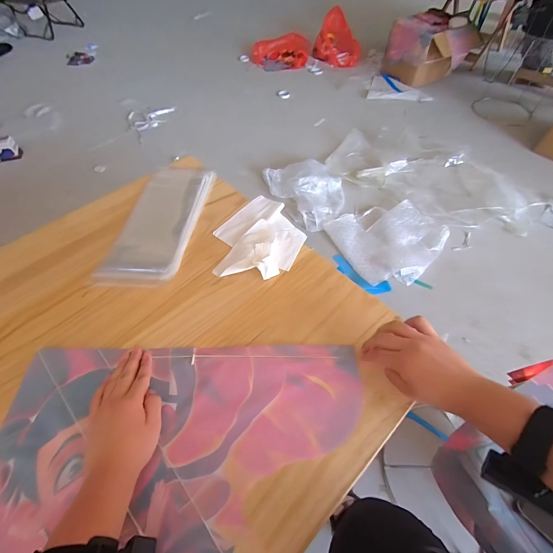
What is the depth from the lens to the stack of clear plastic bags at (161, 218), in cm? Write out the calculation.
Edge pixels: (197, 169), (129, 282)
Physical size across the view ≈ 29.4 cm
Size in pixels = sqrt((197 - 129)^2 + (282 - 169)^2) = 132 px
Focal length ≈ 280 px
Distance from the camera = focal length * physical size / size in pixels = 280 * 29.4 / 132 = 62.4 cm
